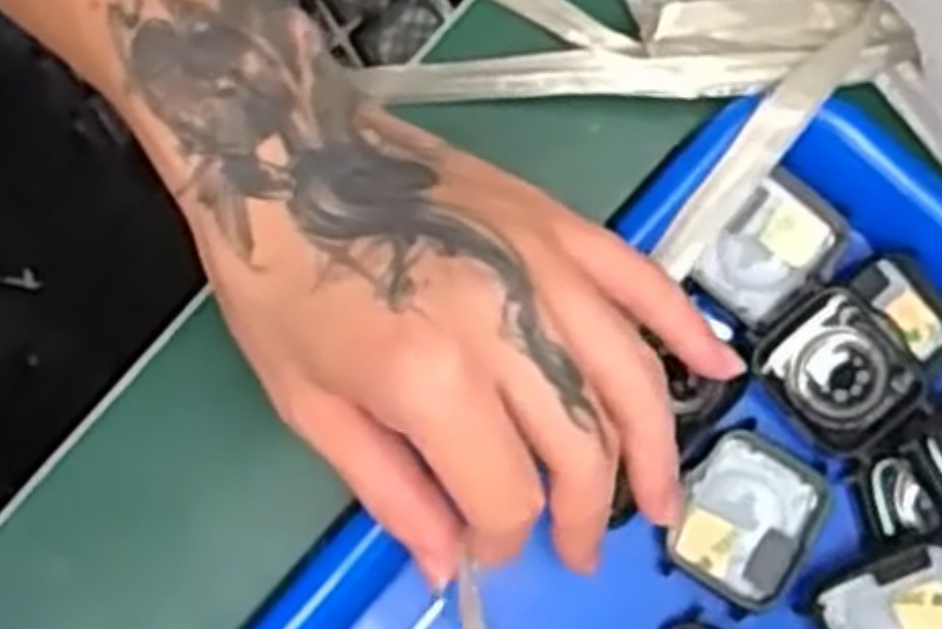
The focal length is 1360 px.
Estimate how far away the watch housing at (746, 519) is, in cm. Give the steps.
Endpoints: (783, 448), (708, 589)
Actual size ≈ 4.5 cm
Apparent size = sqrt((783 - 708)^2 + (589 - 448)^2) = 160 px
Distance = focal length * actual size / apparent size = 1360 * 4.5 / 160 = 38.2 cm
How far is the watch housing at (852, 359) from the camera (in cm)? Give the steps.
Endpoints: (797, 315), (888, 425)
Actual size ≈ 4.0 cm
Apparent size = sqrt((888 - 797)^2 + (425 - 315)^2) = 143 px
Distance = focal length * actual size / apparent size = 1360 * 4.0 / 143 = 38.0 cm
